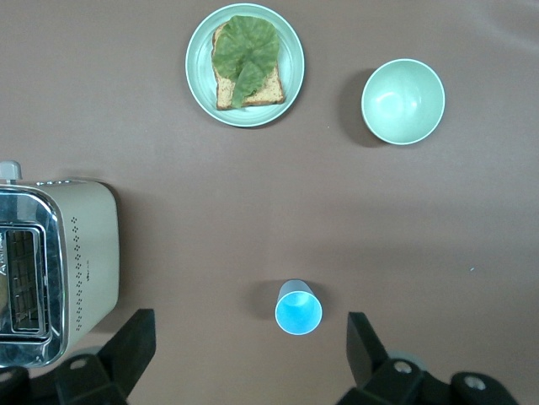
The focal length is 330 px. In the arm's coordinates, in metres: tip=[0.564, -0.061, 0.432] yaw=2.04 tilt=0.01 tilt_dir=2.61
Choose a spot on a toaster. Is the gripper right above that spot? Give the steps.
Toaster: pixel (59, 224)
Going straight down, the gripper lands at: (265, 220)
Offset right in the image ≈ -0.266 m
Offset up in the image ≈ 0.022 m
Image right, in the arm's axes = (cos(yaw), sin(yaw)) = (cos(2.04), sin(2.04)) = (-0.452, 0.892)
Image up, in the arm's axes = (-sin(yaw), cos(yaw)) = (-0.892, -0.452)
Move = offset right · image right + offset up · image up = -0.266 · (-0.452, 0.892) + 0.022 · (-0.892, -0.452) = (0.101, -0.247) m
New position = tip + move = (0.564, -0.061) + (0.101, -0.247) = (0.665, -0.308) m
Distance to move = √(0.101² + (-0.247)²) = 0.267 m
Lined up (within 0.02 m)? 0.267 ≥ 0.02, so no
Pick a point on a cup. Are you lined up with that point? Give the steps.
Cup: pixel (298, 308)
Going straight down, the gripper lands at: (265, 220)
Offset right in the image ≈ 0.056 m
Offset up in the image ≈ -0.157 m
Image right, in the arm's axes = (cos(yaw), sin(yaw)) = (cos(2.04), sin(2.04)) = (-0.452, 0.892)
Image up, in the arm's axes = (-sin(yaw), cos(yaw)) = (-0.892, -0.452)
Move = offset right · image right + offset up · image up = 0.056 · (-0.452, 0.892) + (-0.157) · (-0.892, -0.452) = (0.115, 0.121) m
New position = tip + move = (0.564, -0.061) + (0.115, 0.121) = (0.679, 0.060) m
Distance to move = √(0.115² + 0.121²) = 0.167 m
Lined up (within 0.02 m)? 0.167 ≥ 0.02, so no
